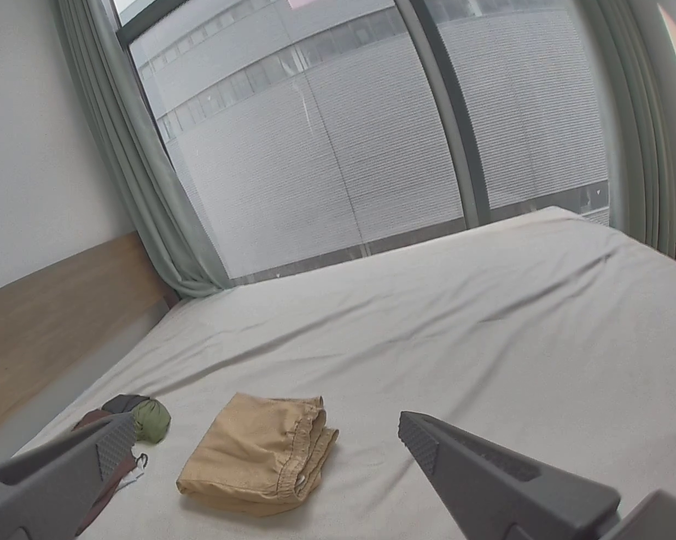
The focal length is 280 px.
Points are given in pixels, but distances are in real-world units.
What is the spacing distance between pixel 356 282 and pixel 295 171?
648mm

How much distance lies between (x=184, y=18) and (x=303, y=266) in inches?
59.62

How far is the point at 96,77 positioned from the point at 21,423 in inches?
64.76

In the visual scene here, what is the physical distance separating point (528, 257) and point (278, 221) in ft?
3.549

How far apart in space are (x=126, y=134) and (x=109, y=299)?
2.761 feet

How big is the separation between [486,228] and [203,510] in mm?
1308

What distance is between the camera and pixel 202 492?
1.107 feet

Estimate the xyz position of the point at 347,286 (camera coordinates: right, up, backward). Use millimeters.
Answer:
(36, -61, -1052)

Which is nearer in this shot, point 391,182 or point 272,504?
point 272,504

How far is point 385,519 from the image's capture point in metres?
0.303

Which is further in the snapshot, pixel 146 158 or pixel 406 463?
pixel 146 158

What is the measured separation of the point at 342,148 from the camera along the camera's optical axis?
50.83 inches

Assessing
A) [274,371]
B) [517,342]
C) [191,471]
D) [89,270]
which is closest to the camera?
[191,471]

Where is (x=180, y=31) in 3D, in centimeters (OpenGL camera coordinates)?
(-75.0, 129.5, -107.4)

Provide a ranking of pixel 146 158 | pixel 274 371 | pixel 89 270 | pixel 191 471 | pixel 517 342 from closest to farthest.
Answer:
pixel 191 471 → pixel 517 342 → pixel 274 371 → pixel 89 270 → pixel 146 158

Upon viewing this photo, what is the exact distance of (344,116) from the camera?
4.077ft

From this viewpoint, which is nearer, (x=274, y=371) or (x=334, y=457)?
(x=334, y=457)

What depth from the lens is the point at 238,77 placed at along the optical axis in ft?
3.858

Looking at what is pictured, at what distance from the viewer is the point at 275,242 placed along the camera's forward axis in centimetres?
144.1

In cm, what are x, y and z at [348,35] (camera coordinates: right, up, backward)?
(10.7, 107.7, -111.0)

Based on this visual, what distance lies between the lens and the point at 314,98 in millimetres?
1216

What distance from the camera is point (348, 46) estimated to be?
112.9 cm

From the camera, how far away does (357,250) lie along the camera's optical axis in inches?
56.63
